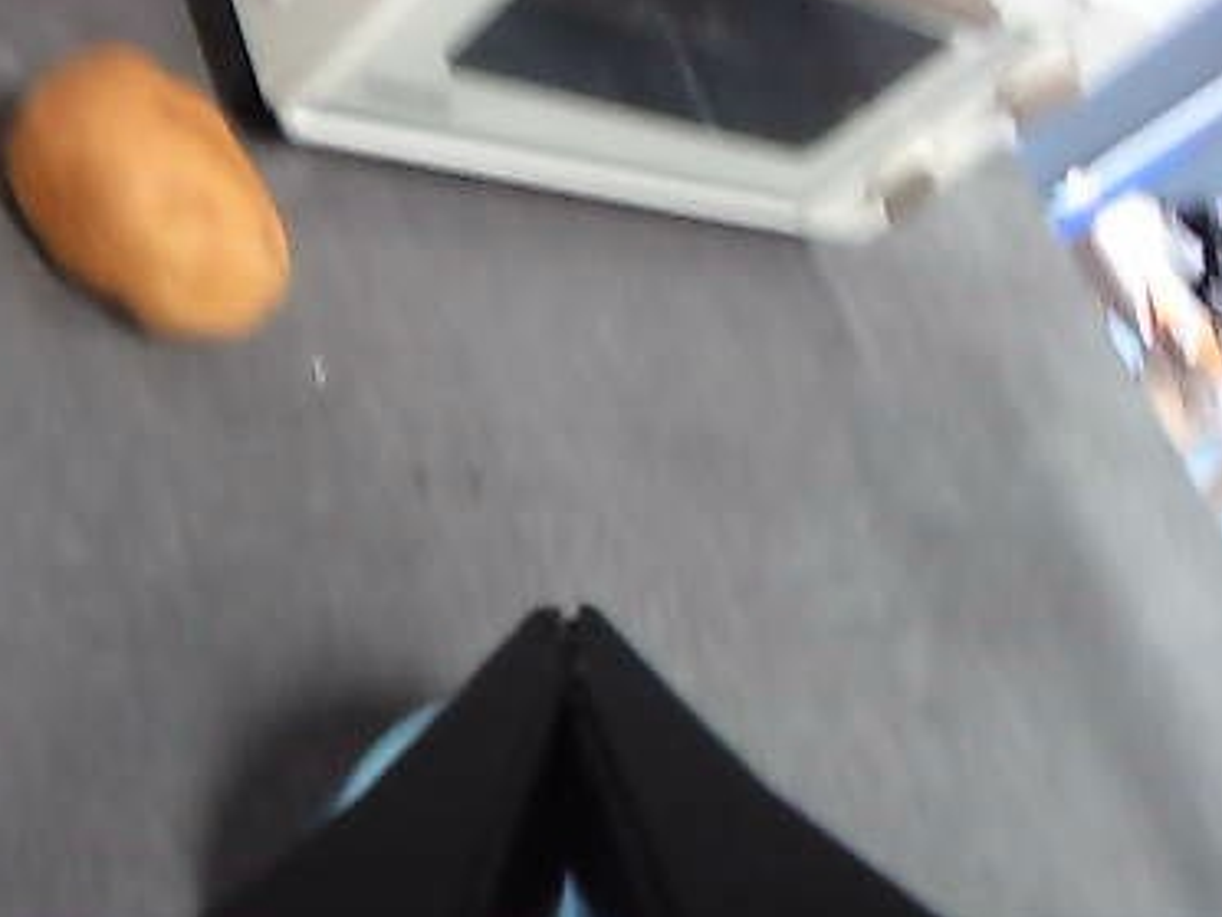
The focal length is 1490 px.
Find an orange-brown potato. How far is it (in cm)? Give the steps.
Pixel: (139, 192)
Opposite edges: (60, 62), (228, 337)
Size in the image = √((228 - 60)² + (337 - 62)²) = 322 px
Actual size ≈ 9.4 cm
Distance = focal length · actual size / size in the image = 1490 · 9.4 / 322 = 43.5 cm
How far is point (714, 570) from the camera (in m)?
0.582
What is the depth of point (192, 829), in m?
0.383
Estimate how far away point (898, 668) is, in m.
0.631
